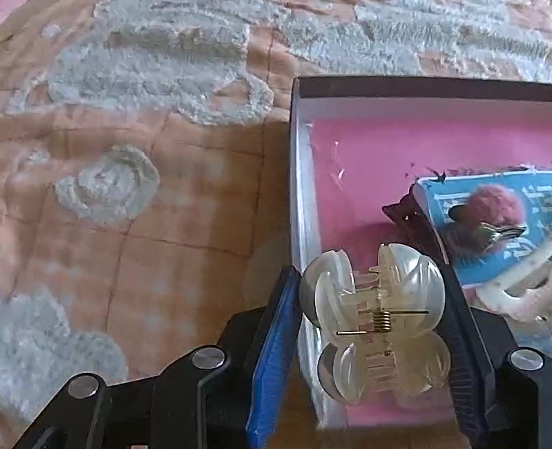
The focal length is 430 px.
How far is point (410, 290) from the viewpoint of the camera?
0.099m

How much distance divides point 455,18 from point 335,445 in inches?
17.66

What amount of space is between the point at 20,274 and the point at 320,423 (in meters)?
0.202

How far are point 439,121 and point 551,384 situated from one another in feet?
0.882

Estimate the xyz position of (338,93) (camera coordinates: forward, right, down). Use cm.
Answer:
(28.9, 4.3, -9.3)

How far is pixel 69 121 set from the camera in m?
0.314

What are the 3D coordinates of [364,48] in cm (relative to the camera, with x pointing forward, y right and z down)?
(36.2, 7.8, -16.1)

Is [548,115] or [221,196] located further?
[548,115]

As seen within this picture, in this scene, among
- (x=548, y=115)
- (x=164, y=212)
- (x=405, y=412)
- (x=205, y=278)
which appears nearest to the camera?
(x=405, y=412)

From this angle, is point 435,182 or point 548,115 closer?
point 435,182

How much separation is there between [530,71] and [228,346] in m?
0.407

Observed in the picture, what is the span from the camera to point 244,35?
37.3cm

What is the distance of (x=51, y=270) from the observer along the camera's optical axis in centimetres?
23.6

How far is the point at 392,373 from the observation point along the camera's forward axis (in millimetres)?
100

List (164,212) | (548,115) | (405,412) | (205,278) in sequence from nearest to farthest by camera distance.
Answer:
(405,412) → (205,278) → (164,212) → (548,115)

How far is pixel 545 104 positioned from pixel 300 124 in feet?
0.665

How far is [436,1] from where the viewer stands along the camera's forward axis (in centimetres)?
43.8

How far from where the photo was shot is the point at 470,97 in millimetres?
287

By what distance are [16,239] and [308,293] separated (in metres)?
0.233

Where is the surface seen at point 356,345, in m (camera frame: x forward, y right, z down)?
(0.101, 0.019, 0.030)

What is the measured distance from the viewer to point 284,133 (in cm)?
29.5

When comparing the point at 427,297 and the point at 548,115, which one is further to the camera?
the point at 548,115

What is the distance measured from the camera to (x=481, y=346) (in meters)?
0.079
